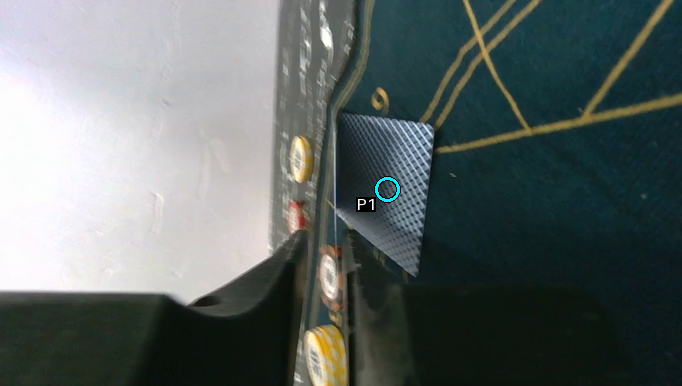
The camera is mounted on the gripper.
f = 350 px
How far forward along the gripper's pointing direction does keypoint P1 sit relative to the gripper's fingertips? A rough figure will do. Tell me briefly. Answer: Around 3 cm forward.
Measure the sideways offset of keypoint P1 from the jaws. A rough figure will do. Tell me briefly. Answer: From here, 3 cm to the right.
